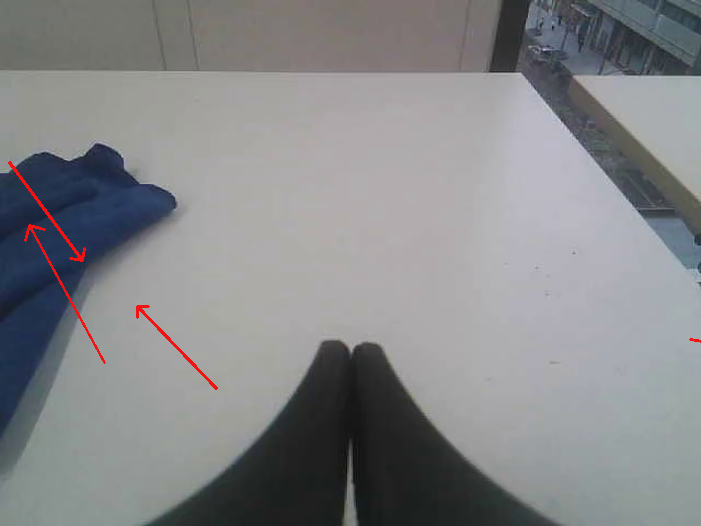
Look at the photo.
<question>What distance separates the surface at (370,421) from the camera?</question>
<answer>8.4 cm</answer>
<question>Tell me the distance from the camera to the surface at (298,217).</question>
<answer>43.3 cm</answer>
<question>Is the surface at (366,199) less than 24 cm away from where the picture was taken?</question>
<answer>no</answer>
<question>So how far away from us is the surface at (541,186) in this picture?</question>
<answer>48.3 cm</answer>
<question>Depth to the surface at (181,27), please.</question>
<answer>84.3 cm</answer>
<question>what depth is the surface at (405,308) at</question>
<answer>35.5 cm</answer>
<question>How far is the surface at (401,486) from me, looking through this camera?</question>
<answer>6.6 cm</answer>
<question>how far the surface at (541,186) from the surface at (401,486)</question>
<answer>45.4 cm</answer>
